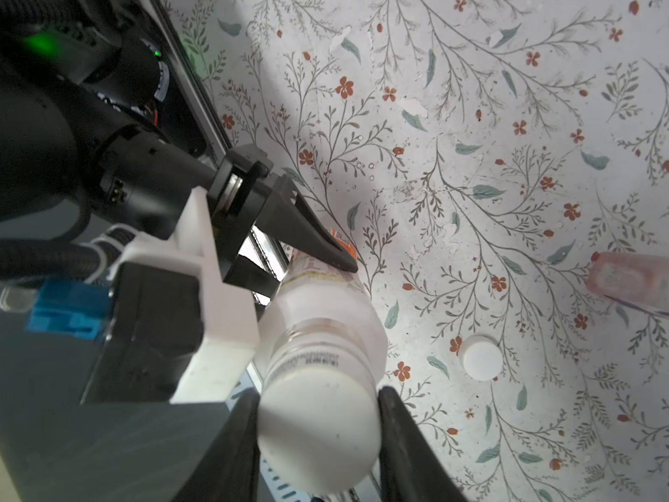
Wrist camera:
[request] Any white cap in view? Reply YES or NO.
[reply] YES.
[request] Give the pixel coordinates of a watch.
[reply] I don't see the watch anywhere in the frame.
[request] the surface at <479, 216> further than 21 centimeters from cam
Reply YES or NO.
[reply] YES.
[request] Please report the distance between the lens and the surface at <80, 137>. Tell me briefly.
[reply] It's 13.4 centimeters away.
